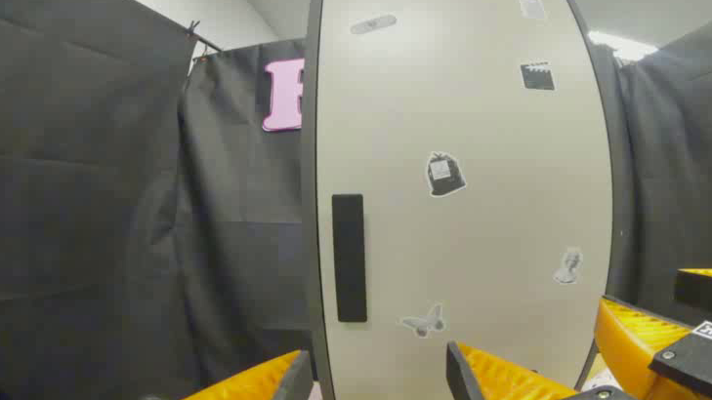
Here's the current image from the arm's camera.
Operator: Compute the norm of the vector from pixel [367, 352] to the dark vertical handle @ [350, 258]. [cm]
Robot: 14.2 cm.
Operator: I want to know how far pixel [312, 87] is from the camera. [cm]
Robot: 33.3 cm.
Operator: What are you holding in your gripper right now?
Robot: nothing
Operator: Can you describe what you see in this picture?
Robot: A pale door or panel with a black vertical handle and several stickers stands in front of dark curtains, with a pink letter hanging on the left and orange and black gripper parts at the bottom.
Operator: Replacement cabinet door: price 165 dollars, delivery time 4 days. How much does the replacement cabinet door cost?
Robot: The replacement cabinet door costs 165 dollars.
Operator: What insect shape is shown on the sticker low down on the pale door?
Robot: a butterfly
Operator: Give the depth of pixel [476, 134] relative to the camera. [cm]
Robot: 32.7 cm.
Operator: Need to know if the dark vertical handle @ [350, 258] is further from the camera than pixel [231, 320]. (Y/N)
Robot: N.
